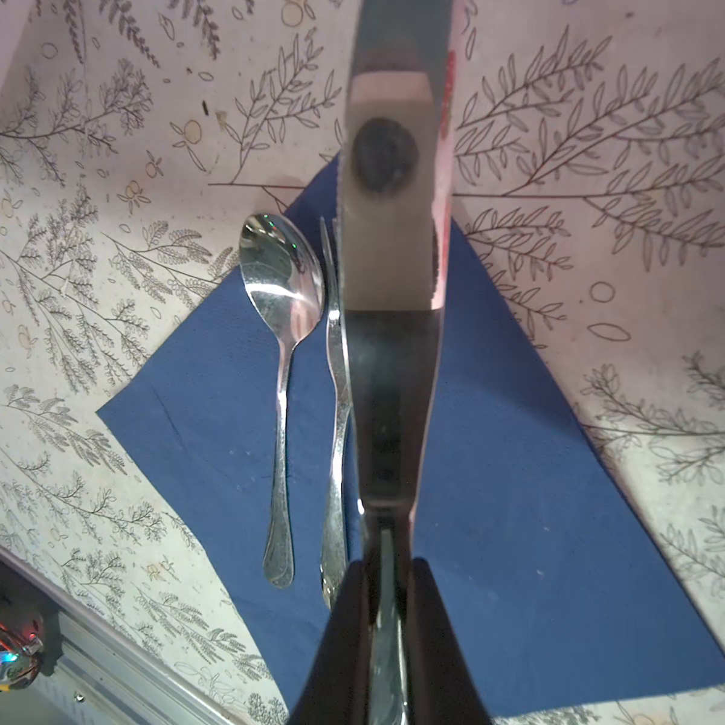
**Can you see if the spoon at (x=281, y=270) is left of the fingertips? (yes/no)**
Yes.

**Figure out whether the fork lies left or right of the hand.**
Left.

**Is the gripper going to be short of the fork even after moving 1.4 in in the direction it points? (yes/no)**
Yes.

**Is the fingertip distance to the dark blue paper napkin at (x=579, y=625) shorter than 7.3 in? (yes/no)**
Yes.

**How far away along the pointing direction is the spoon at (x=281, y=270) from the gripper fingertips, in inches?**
~3.0 in.

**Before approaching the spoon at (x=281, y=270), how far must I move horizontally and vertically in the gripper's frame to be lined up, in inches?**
1.4 in left; 1.9 in up.

